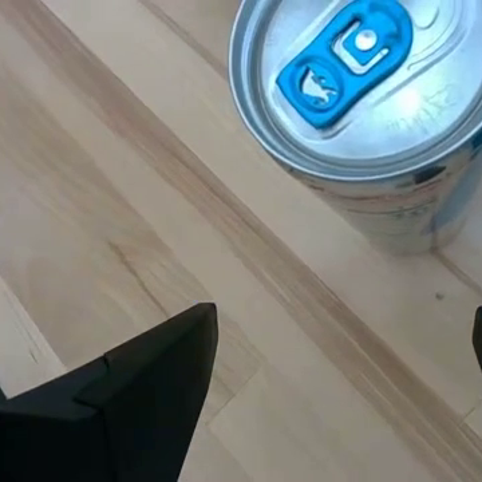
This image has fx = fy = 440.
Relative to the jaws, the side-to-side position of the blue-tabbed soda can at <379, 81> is 0.2cm to the right.
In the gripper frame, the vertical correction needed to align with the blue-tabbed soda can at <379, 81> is 5.6cm up.
